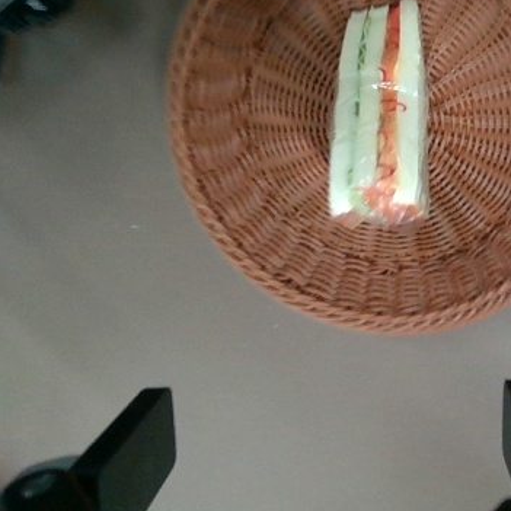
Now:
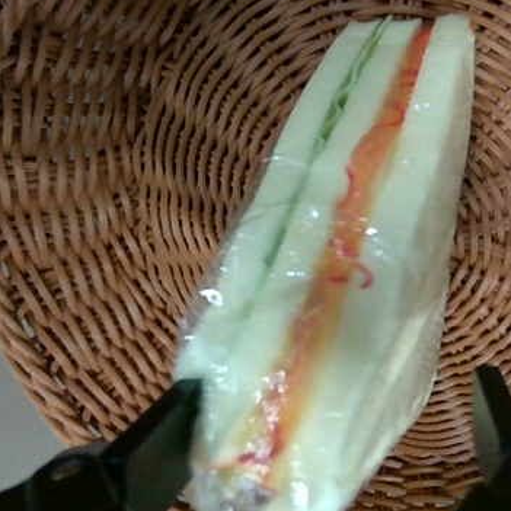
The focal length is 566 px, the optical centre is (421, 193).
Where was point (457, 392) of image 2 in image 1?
[443, 208]
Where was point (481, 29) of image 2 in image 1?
[419, 6]
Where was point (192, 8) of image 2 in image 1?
[270, 18]
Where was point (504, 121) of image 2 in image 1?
[439, 49]
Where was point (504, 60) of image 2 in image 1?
[433, 19]
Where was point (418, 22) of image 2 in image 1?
[388, 6]
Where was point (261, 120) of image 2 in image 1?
[312, 73]
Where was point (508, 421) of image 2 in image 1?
on the gripper
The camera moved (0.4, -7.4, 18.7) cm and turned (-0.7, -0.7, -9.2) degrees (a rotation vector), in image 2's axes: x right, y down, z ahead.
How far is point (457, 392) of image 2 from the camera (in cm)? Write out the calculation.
In image 1: (443, 208)
Lens distortion: small
Corrected for the turn = (443, 208) rotated by (0.7, 0.7, 9.2) degrees = (448, 205)
Shift in y = 205 - 392 = -187 px
Pixels from centre = 205 - 193 = 12 px
Depth = (focal length * move down - pixels from centre * move ahead) / shift = (566 * (-7.4) - 12 * 18.7) / (-187) = (-4188.4 - 224.4) / (-187) = -4412.8 / (-187) = 23.6 cm
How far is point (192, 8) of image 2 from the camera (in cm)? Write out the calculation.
In image 1: (270, 18)
Lens distortion: small
Corrected for the turn = (270, 18) rotated by (0.7, 0.7, 9.2) degrees = (307, -10)
Shift in x = 307 - 192 = 115 px
Pixels from centre = 307 - 421 = -114 px
Depth = (focal length * move right - pixels from centre * move ahead) / shift = (566 * 0.4 - (-114) * 18.7) / 115 = (226.4 - (-2131.8)) / 115 = 2358.2 / 115 = 20.5 cm
